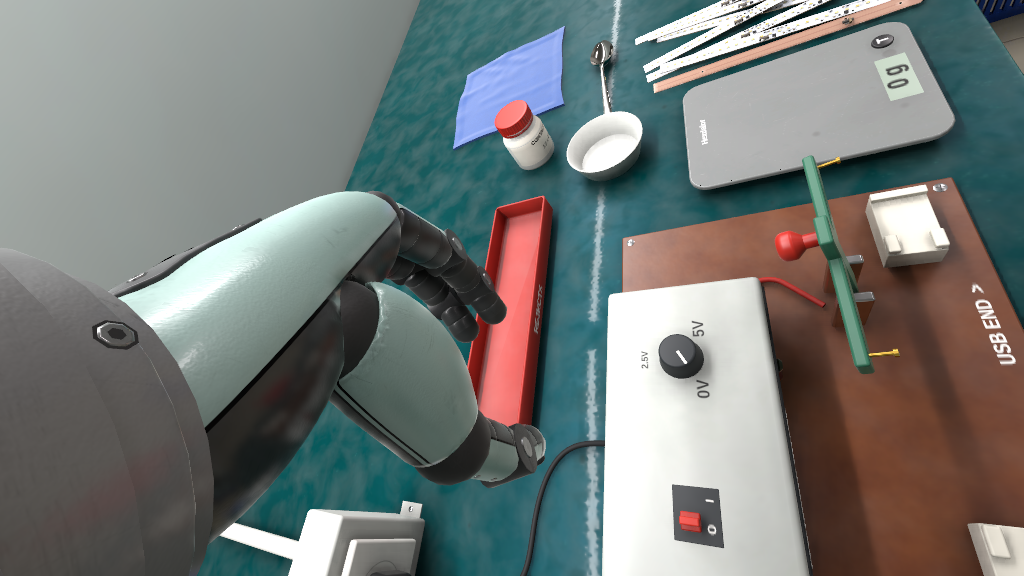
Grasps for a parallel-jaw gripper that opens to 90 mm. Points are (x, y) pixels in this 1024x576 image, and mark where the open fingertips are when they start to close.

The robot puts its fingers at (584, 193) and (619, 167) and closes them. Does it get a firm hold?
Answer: No

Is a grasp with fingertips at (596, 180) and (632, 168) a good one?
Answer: No

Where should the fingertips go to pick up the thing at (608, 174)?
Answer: [[583, 184], [648, 163]]

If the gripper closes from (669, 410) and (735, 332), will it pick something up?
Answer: No

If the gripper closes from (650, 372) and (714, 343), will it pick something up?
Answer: Yes

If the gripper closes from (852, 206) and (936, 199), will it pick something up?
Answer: Yes

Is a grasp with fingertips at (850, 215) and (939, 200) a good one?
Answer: Yes

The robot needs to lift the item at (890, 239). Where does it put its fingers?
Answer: [[857, 237], [950, 224]]

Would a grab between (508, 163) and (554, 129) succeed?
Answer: No

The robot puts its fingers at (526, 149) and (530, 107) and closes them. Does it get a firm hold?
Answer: Yes

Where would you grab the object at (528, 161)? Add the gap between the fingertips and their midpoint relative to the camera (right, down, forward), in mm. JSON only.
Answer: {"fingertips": [[499, 147], [544, 114]], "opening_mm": 79, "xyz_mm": [14, -232, 607]}

